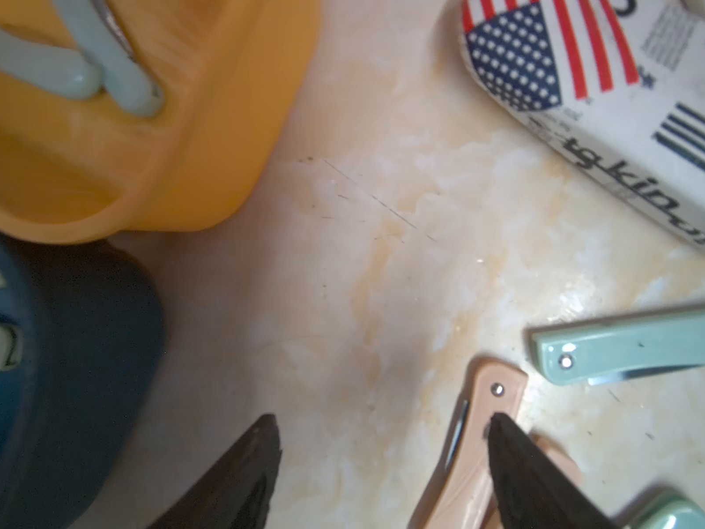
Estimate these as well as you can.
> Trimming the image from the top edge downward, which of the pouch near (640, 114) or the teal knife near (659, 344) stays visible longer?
the teal knife
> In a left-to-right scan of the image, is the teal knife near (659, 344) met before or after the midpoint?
after
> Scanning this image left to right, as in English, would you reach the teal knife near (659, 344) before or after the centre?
after
